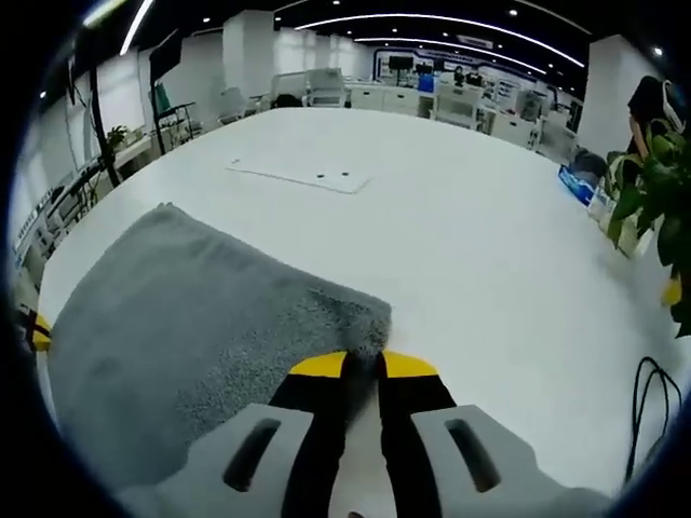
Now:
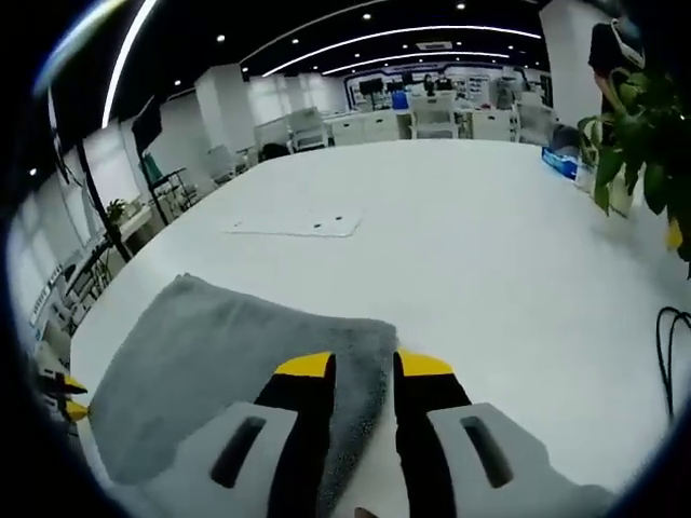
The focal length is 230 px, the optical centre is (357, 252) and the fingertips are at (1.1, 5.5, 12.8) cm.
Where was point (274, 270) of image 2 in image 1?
[265, 213]
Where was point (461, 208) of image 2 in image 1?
[476, 199]
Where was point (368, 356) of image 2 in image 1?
[357, 340]
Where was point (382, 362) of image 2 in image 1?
[372, 350]
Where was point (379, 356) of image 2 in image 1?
[369, 343]
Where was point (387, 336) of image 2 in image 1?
[380, 318]
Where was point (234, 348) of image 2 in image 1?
[206, 289]
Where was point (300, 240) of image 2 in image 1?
[300, 187]
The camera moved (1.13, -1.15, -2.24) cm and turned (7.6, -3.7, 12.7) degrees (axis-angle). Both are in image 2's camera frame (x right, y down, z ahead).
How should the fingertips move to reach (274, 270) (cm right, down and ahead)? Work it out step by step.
Match in image 1: (265, 213)
Lens distortion: small
Corrected for the turn = (265, 213) rotated by (-7.6, 3.7, -12.7) degrees = (280, 263)
Disparity in y = 263 − 270 = -7 px, too small to triangulate
Depth by eye ≈ 26.6 cm
Right of the camera ≈ -10.1 cm
Down from the camera ≈ 2.2 cm
Offset = (right, down, depth) − fingertips = (-10.1, 2.2, 26.6) − (1.1, 5.5, 12.8) = (-11.2, -3.3, 13.8) cm
Between the fingers? no
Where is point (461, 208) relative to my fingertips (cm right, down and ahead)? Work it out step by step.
Match in image 1: (476, 199)
Lens distortion: too large to triangulate
Depth by eye ≈ 29.5 cm
Right of the camera ≈ 14.6 cm
Down from the camera ≈ -6.1 cm
Offset = (right, down, depth) − fingertips = (14.6, -6.1, 29.5) − (1.1, 5.5, 12.8) = (13.5, -11.6, 16.7) cm
Between the fingers? no
